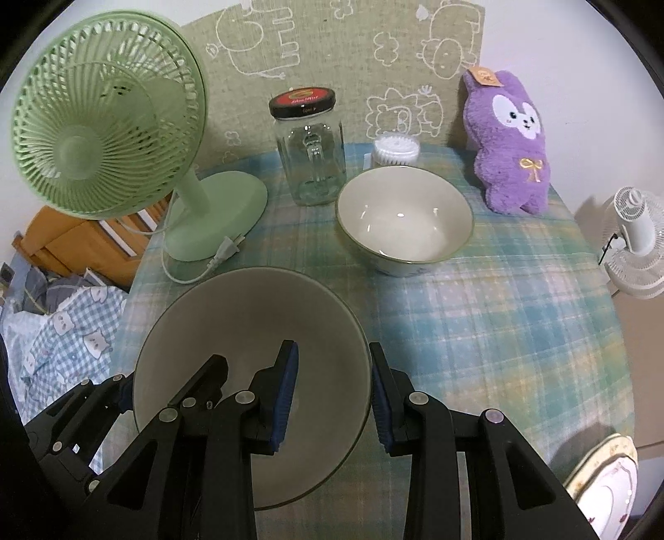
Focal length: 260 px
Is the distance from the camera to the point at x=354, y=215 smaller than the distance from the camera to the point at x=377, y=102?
yes
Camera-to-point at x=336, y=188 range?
0.299 m
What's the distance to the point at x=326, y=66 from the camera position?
0.258 m
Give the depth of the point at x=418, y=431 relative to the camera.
0.065 m
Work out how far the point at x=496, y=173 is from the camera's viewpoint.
0.259 m
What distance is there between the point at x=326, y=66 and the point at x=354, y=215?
0.240 m
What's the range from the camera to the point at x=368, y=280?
0.257 m
